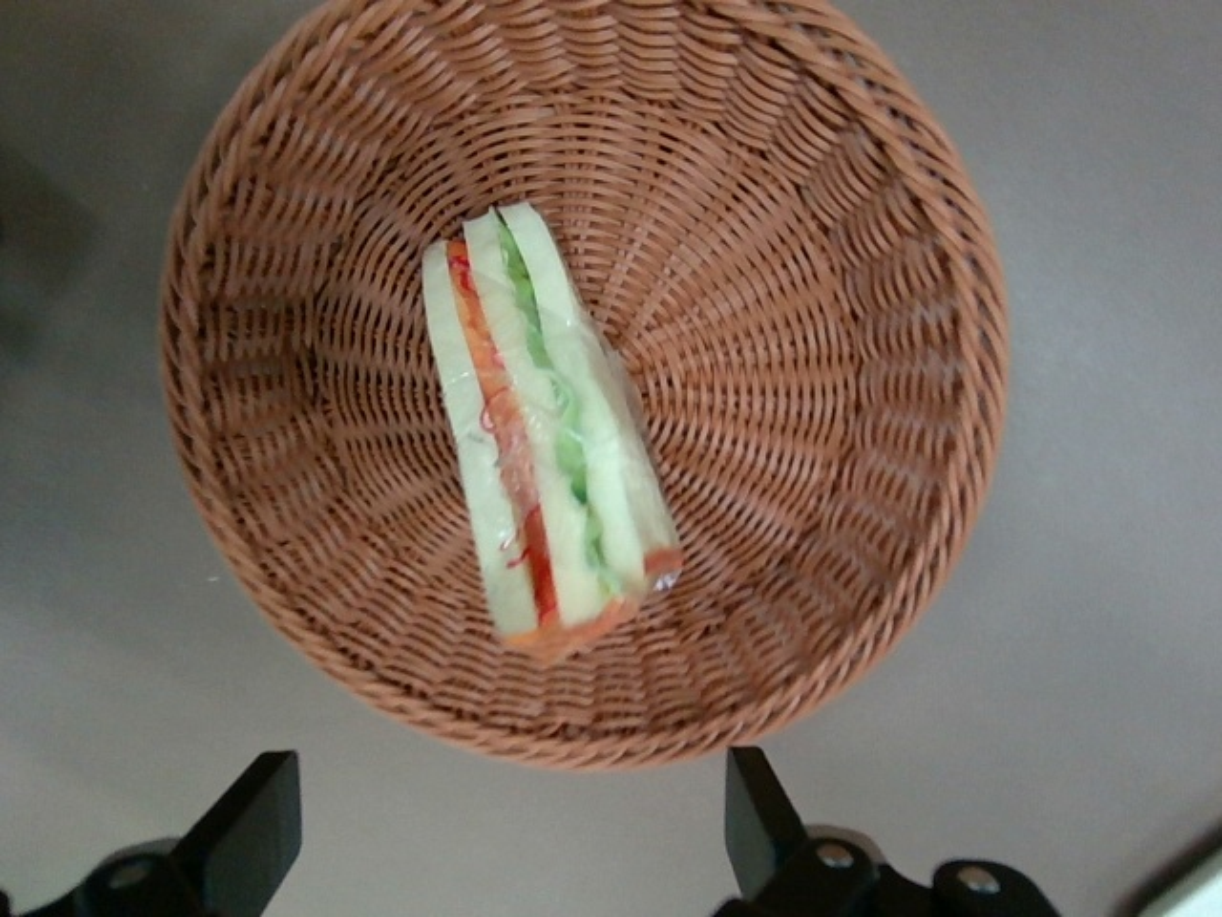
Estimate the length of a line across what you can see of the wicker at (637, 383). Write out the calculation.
Actual size ≈ 28.8 cm
Edge pixels: (167, 383), (1005, 383)
Size in pixels = 1005 − 167 = 838 px
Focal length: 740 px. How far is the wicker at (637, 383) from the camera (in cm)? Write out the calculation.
Depth = focal length × actual size / size in pixels = 740 × 28.8 / 838 = 25.4 cm
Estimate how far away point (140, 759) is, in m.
0.378
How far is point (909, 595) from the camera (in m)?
0.263
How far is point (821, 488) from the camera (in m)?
0.296
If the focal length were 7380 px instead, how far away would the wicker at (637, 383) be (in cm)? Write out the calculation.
Depth = focal length × actual size / size in pixels = 7380 × 28.8 / 838 = 253.6 cm
